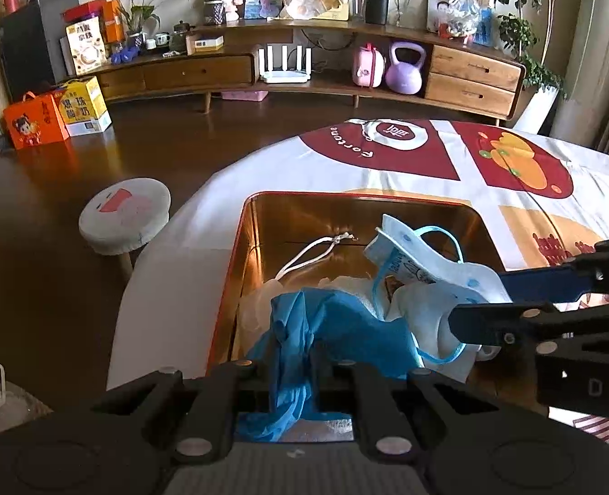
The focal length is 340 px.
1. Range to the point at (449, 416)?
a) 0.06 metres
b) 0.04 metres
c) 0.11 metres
a)
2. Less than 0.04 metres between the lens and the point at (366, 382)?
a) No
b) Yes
a)
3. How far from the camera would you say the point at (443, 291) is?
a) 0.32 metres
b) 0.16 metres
b)
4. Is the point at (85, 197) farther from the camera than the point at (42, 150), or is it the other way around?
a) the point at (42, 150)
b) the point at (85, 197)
a)
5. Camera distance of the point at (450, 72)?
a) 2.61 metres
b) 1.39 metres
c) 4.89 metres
b)
